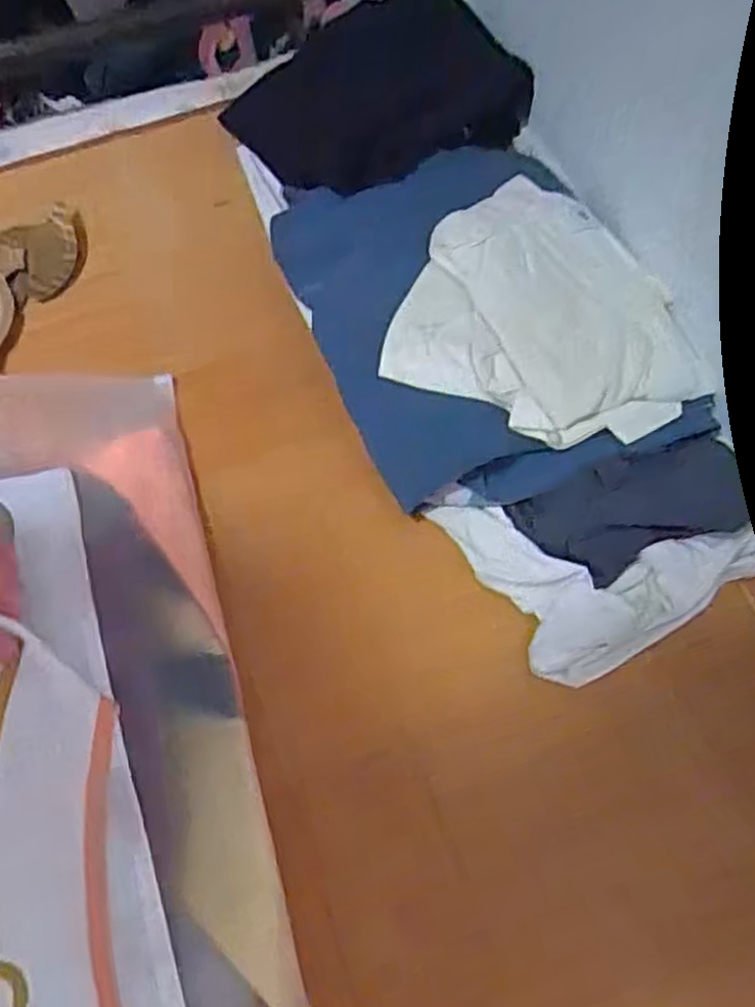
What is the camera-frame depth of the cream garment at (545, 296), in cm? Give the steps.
Edge pixels: (426, 263), (712, 392)
Physical span parallel to the image plane ~ 21.6 cm
Apparent span = sqrt((712 - 426)**2 + (392 - 263)**2) = 314 px
Focal length ~ 790 px
Depth = focal length * physical span / apparent span = 790 * 21.6 / 314 = 54.3 cm
